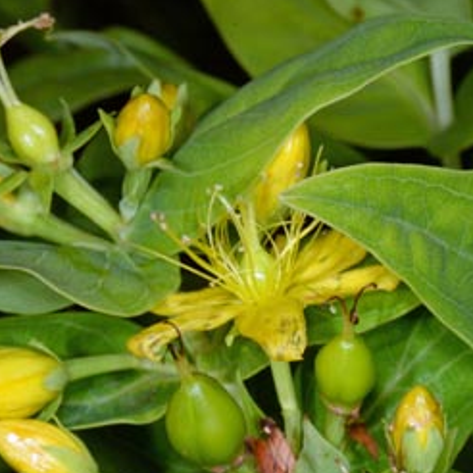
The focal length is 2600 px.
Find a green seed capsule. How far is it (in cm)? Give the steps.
Pixel: (204, 422)
Endpoints: (185, 375), (224, 464)
Apparent size = sqrt((224 - 185)^2 + (464 - 375)^2) = 97 px
Real size ≈ 1.2 cm
Distance = focal length * real size / apparent size = 2600 * 1.2 / 97 = 32.2 cm
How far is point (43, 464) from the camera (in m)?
0.334
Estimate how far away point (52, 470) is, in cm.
33.5
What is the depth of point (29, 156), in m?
0.342
